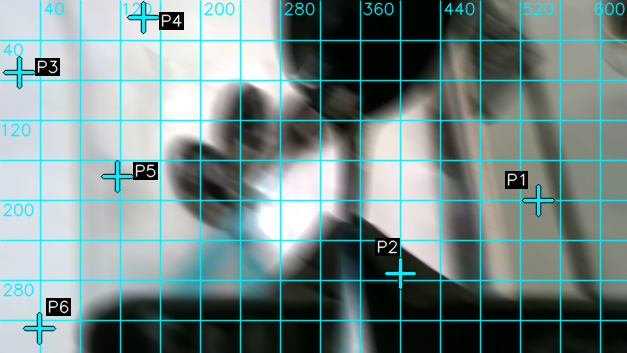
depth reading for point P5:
18 centimetres
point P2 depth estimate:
7 centimetres
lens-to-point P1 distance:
134 centimetres
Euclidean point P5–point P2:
18 centimetres
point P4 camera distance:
21 centimetres
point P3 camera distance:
18 centimetres
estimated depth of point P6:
16 centimetres
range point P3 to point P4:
8 centimetres
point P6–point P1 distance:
160 centimetres
